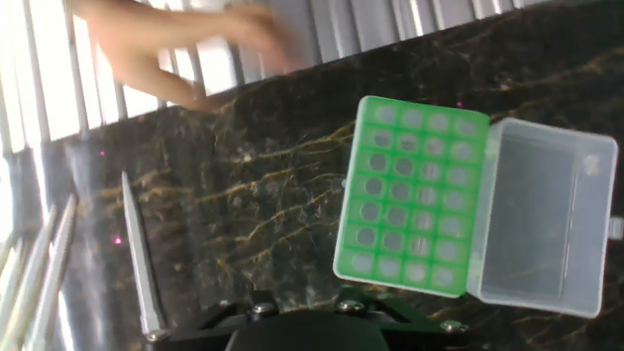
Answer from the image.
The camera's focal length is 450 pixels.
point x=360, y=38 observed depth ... 44.1 cm.
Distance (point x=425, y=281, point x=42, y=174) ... 37.5 cm.
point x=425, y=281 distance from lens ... 28.9 cm.
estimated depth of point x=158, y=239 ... 43.2 cm.
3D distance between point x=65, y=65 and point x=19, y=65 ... 4.8 cm.
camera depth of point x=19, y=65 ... 45.1 cm.
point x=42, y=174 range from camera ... 44.0 cm.
